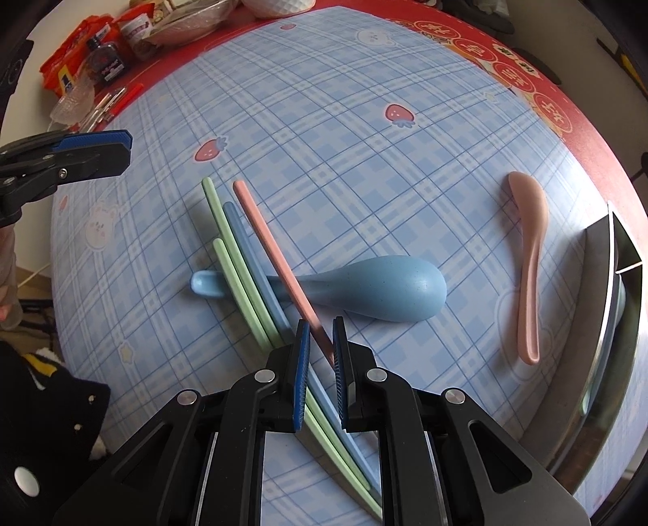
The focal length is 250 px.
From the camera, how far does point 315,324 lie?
12.4 centimetres

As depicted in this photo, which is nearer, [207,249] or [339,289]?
[339,289]

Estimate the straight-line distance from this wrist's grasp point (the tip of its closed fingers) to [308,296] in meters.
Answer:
0.023

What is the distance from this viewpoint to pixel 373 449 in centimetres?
11.5

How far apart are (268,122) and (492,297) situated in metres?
0.209

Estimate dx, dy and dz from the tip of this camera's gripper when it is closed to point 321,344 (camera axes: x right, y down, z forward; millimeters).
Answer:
(0, 2, -6)

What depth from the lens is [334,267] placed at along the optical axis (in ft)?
0.471

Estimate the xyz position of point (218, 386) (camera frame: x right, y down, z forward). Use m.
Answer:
(-0.061, 0.072, 0.132)

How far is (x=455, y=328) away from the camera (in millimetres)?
128

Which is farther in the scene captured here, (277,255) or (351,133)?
(351,133)

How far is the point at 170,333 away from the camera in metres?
0.143

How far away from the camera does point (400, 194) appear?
5.94 inches

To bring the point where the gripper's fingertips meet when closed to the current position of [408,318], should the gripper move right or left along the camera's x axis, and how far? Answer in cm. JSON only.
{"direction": "right", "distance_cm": 4.5}

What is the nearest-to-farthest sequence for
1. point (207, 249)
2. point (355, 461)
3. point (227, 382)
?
point (355, 461), point (227, 382), point (207, 249)

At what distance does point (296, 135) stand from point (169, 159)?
0.390 feet

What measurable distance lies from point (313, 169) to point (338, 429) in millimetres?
159

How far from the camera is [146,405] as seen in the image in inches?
5.18

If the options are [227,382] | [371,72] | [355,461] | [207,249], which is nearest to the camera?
[355,461]

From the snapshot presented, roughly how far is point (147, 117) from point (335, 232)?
28.2cm

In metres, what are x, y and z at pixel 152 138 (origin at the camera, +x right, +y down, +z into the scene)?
(-0.178, -0.139, 0.196)

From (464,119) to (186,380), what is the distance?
0.296m

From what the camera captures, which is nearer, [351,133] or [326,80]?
[351,133]

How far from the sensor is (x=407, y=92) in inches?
6.91

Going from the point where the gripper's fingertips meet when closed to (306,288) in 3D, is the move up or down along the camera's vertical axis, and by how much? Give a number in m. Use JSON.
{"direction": "up", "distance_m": 0.026}

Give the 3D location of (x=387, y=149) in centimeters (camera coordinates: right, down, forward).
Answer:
(4.8, -8.5, 16.0)

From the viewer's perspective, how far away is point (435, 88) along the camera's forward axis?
17.6 cm

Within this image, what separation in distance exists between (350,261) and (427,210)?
0.061 m
